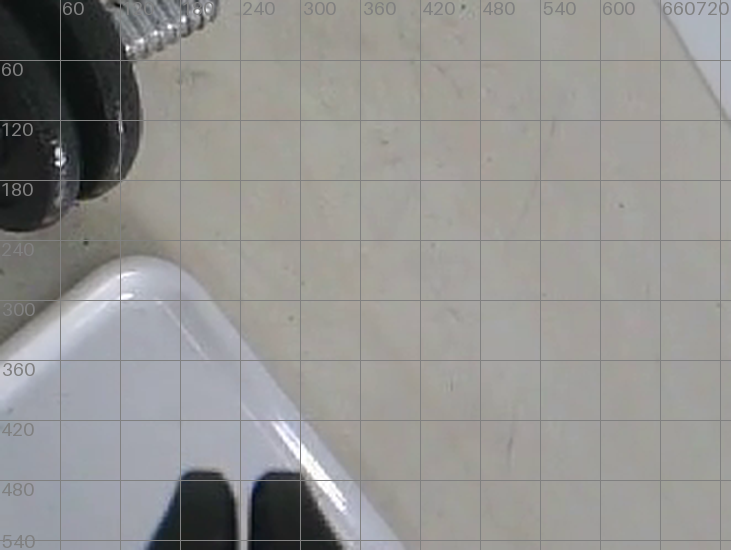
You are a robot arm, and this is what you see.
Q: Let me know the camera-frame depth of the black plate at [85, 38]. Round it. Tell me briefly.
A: 28 centimetres, roughly.
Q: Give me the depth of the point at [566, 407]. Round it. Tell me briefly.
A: 51 centimetres.
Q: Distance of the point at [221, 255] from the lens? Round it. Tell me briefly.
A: Maybe 44 centimetres.
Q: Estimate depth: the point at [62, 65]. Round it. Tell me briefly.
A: The camera is 29 centimetres from the point at [62, 65].
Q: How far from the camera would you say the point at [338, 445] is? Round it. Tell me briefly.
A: The point at [338, 445] sits about 45 centimetres away.
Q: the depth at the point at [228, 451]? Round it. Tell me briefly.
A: The depth is 43 centimetres.
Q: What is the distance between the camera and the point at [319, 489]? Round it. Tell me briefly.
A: I'd estimate 44 centimetres.
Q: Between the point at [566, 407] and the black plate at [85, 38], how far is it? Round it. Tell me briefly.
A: Around 31 centimetres.
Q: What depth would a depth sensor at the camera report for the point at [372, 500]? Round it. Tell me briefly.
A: Looks like 46 centimetres.
